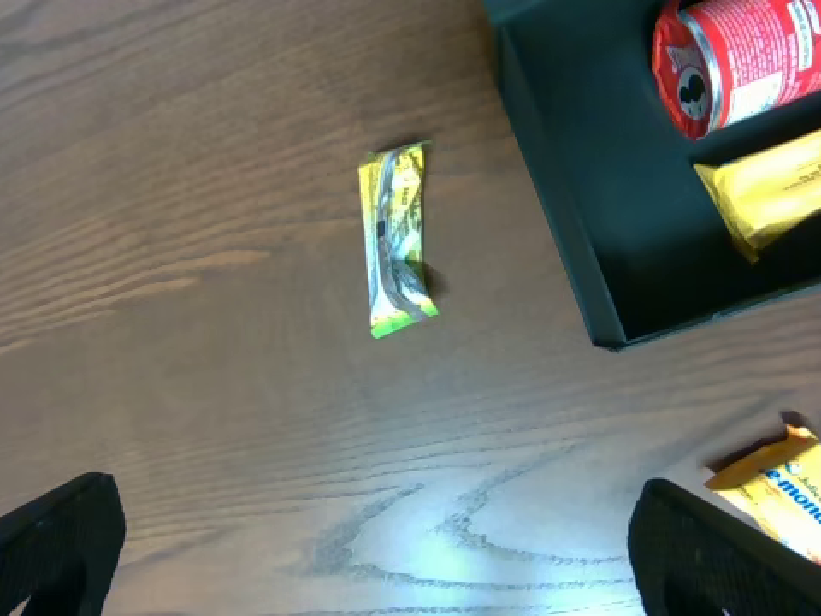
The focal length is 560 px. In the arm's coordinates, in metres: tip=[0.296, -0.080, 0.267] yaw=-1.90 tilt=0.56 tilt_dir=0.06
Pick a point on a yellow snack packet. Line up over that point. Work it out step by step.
Yellow snack packet: pixel (780, 485)
Where the gripper would land: (467, 384)
Error right in the image: about 0.170 m
Error up in the image: about -0.048 m
Image right, in the arm's axes = (cos(yaw), sin(yaw)) = (cos(-1.90), sin(-1.90)) = (-0.323, -0.946)
Image up, in the arm's axes = (-sin(yaw), cos(yaw)) = (0.946, -0.323)
Move = error right * image right + error up * image up = 0.170 * (-0.323, -0.946) + (-0.048) * (0.946, -0.323) = (-0.100, -0.145) m
Target = tip + move = (0.296, -0.080) + (-0.100, -0.145) = (0.196, -0.225) m
Distance to move = sqrt((-0.100)^2 + (-0.145)^2) = 0.176 m
Lined up before moving (within 0.02 m)? 0.176 >= 0.02, so no
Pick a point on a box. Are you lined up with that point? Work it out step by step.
Box: pixel (662, 276)
Where the gripper would land: (467, 384)
Error right in the image: about 0.117 m
Error up in the image: about 0.068 m
Image right, in the arm's axes = (cos(yaw), sin(yaw)) = (cos(-1.90), sin(-1.90)) = (-0.323, -0.946)
Image up, in the arm's axes = (-sin(yaw), cos(yaw)) = (0.946, -0.323)
Move = error right * image right + error up * image up = 0.117 * (-0.323, -0.946) + 0.068 * (0.946, -0.323) = (0.027, -0.133) m
Target = tip + move = (0.296, -0.080) + (0.027, -0.133) = (0.323, -0.213) m
Distance to move = sqrt(0.027^2 + (-0.133)^2) = 0.136 m
Lined up (within 0.02 m)? 0.136 >= 0.02, so no
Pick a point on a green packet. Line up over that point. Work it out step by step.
Green packet: pixel (392, 170)
Where the gripper would land: (467, 384)
Error right in the image: about -0.044 m
Error up in the image: about 0.134 m
Image right, in the arm's axes = (cos(yaw), sin(yaw)) = (cos(-1.90), sin(-1.90)) = (-0.323, -0.946)
Image up, in the arm's axes = (-sin(yaw), cos(yaw)) = (0.946, -0.323)
Move = error right * image right + error up * image up = -0.044 * (-0.323, -0.946) + 0.134 * (0.946, -0.323) = (0.141, -0.002) m
Target = tip + move = (0.296, -0.080) + (0.141, -0.002) = (0.437, -0.082) m
Distance to move = sqrt(0.141^2 + (-0.002)^2) = 0.141 m
Lined up before moving (within 0.02 m)? 0.141 >= 0.02, so no
